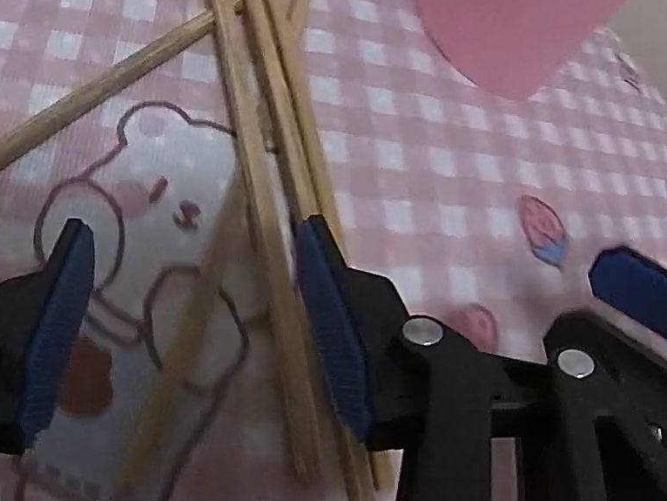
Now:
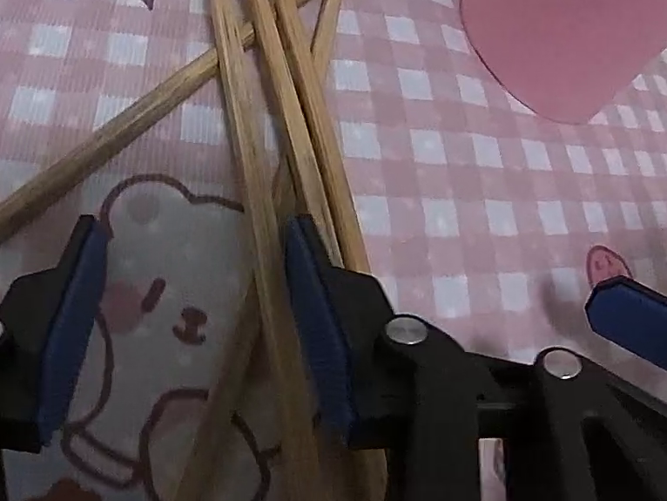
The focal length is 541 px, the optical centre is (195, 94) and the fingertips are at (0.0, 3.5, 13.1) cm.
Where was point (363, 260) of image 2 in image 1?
[327, 181]
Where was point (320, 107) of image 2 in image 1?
[294, 63]
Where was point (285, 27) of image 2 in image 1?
[268, 0]
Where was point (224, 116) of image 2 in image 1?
[217, 62]
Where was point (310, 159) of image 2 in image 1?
[286, 100]
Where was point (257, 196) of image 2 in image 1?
[244, 122]
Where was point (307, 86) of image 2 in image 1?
[285, 46]
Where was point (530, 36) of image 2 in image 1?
[475, 22]
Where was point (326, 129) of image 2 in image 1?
[299, 79]
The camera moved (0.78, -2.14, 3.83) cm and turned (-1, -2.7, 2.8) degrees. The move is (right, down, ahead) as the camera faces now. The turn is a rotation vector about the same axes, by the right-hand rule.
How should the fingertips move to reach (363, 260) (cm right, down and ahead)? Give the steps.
In image 1: (327, 181)
Lens distortion: too large to triangulate
Depth ≈ 12.5 cm
Right of the camera ≈ 4.2 cm
Down from the camera ≈ 4.1 cm
From the fingertips = (right, down, depth) - fingertips = (4.2, 4.1, 12.5) - (0.0, 3.5, 13.1) = (4.2, 0.6, -0.6) cm
If I closed now, would that point be between the fingertips? maybe
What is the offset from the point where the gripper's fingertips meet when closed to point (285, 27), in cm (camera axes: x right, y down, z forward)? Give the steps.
In image 1: (268, 0)
Lens distortion: small
Corrected for the turn = (268, 0) rotated by (1, 2.7, -2.8) degrees = (289, -15)
Shift in y = -15 - 27 = -42 px
Pixels from centre = -15 - 94 = -109 px
Depth = (focal length · move down - pixels from centre · move ahead) / shift = (541 · (-2.14) - (-109) · 3.83) / (-42) = (-1157.74 - (-417.47)) / (-42) = -740.27 / (-42) = 17.6 cm
Right of the camera = (x - centre x) · depth / focal length = (285 - 195) · 17.6 / 541 = 2.9 cm
Down from the camera = (y - centre y) · depth / focal length = (27 - 94) · 17.6 / 541 = -2.2 cm
From the fingertips = (right, down, depth) - fingertips = (2.9, -2.2, 17.6) - (0.0, 3.5, 13.1) = (2.9, -5.7, 4.5) cm
If I closed now, would that point be between the fingertips? no
